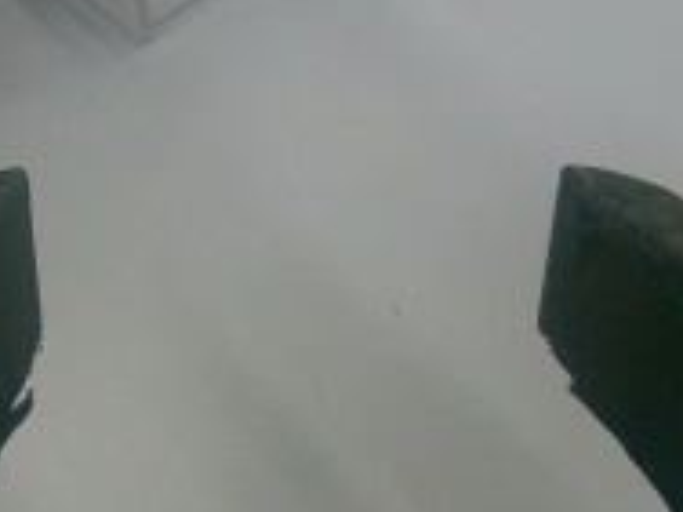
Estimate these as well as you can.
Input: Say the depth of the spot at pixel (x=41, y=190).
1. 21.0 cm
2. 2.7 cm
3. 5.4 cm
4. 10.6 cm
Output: 1
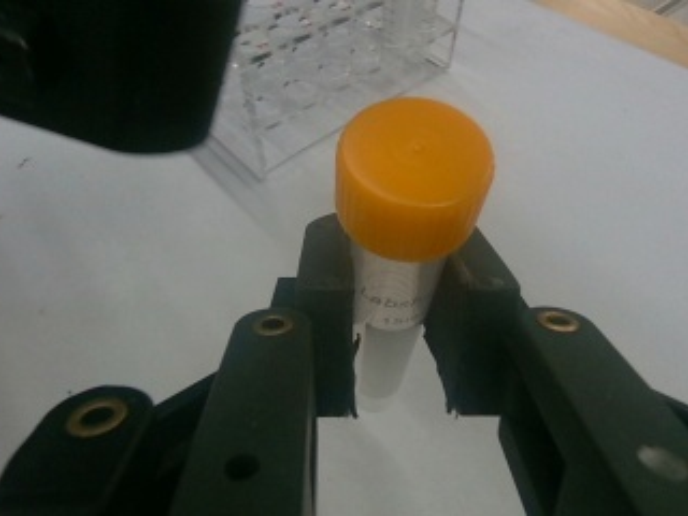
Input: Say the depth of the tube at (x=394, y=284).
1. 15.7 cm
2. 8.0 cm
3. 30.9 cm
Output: 2
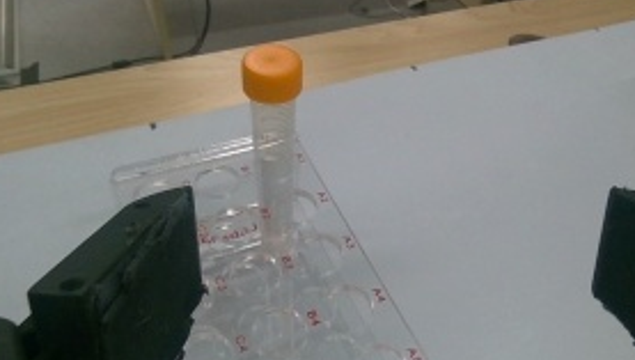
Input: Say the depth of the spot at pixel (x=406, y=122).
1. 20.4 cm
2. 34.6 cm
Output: 2
